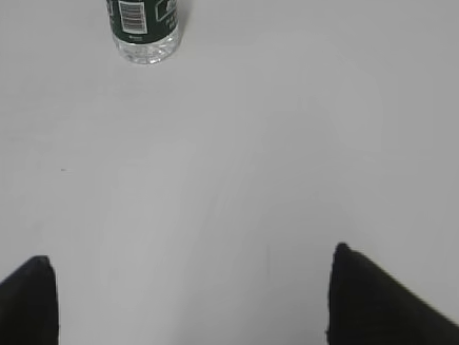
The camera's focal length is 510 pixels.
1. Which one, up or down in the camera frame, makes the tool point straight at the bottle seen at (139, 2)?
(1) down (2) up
2
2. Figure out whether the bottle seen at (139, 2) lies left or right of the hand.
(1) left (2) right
1
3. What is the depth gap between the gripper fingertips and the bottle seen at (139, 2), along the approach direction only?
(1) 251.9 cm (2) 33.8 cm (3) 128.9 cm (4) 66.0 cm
2
